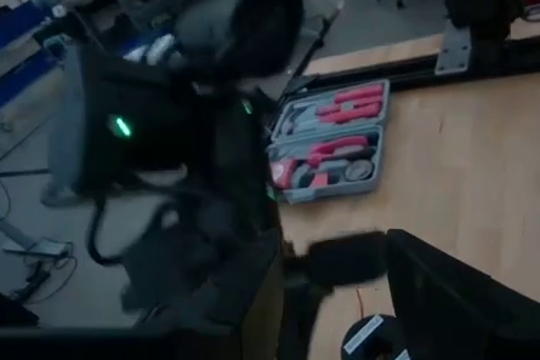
**Determine how far the end effector tips are from the spool at pixel (374, 353). Roughly is fine. Write numbers in words.**
twenty-eight centimetres

